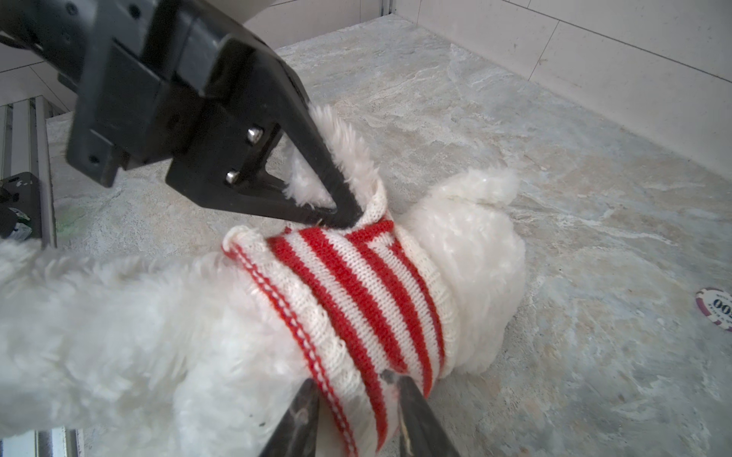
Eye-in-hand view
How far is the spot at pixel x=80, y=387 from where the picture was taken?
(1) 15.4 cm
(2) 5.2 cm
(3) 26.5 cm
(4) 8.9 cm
4

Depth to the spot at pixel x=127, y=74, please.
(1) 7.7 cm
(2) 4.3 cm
1

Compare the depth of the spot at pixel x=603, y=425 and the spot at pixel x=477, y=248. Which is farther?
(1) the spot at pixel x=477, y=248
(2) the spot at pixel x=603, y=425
2

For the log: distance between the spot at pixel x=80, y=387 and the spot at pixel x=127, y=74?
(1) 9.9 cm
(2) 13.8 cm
1

